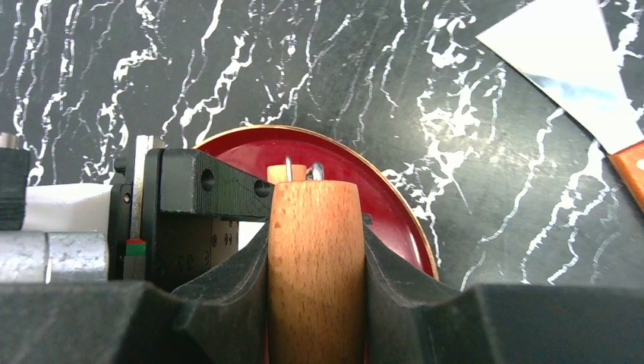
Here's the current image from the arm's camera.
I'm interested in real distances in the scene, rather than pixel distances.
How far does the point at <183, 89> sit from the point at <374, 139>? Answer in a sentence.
The straight-line distance between the point at <374, 139> and the point at <183, 89> is 8 in.
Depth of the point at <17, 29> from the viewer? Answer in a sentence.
The camera depth at the point at <17, 29> is 16 in.
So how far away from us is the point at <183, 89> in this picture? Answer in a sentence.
Relative to the camera, the point at <183, 89> sits at a depth of 14 in.
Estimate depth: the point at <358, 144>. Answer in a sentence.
From the lens, the point at <358, 144> is about 11 in away.
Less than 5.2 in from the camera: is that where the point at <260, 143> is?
no
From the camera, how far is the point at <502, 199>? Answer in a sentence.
From the lens, the point at <502, 199> is about 10 in away.
